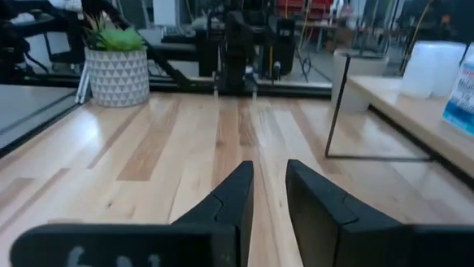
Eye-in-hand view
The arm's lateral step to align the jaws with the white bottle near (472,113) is 7.4 inches right.
